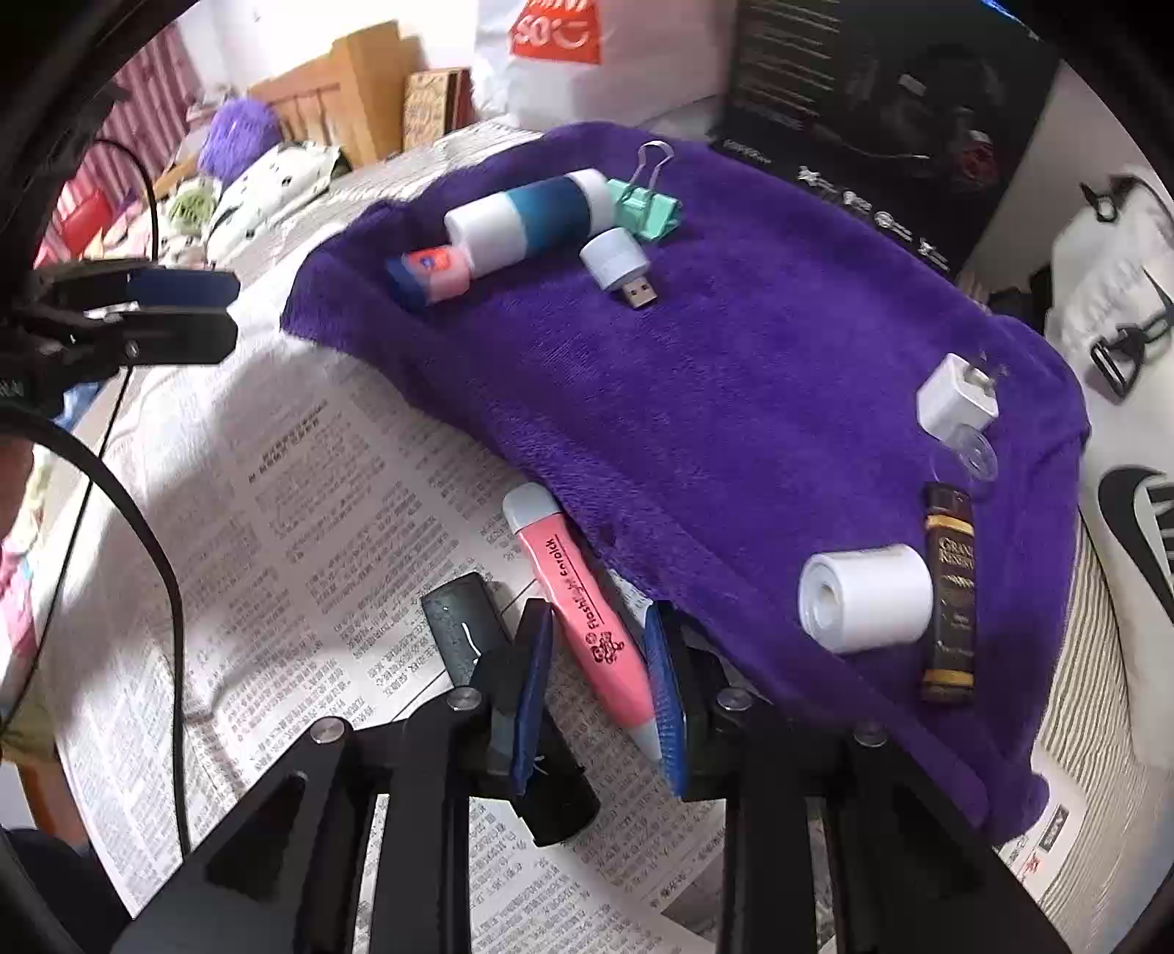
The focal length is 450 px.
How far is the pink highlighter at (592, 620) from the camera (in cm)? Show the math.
Actual size ≈ 1.4 cm
Edges: (565, 636), (612, 610)
Size in pixels = sqrt((612 - 565)^2 + (636 - 610)^2) = 54 px
Distance = focal length * actual size / size in pixels = 450 * 1.4 / 54 = 11.7 cm
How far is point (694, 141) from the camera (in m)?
0.271
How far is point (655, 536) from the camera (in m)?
0.101
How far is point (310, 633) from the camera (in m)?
0.123
